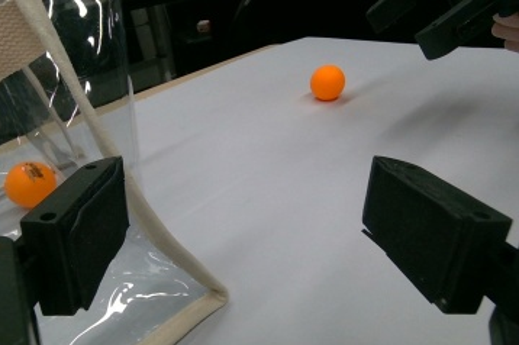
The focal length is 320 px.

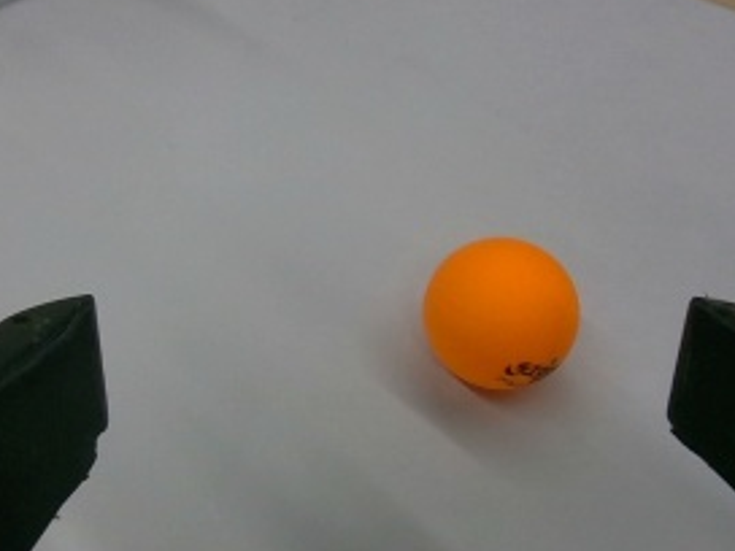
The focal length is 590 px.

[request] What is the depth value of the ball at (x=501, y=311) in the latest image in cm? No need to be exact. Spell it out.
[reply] Fourteen centimetres
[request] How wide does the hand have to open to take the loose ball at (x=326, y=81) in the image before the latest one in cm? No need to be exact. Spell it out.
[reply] Four centimetres
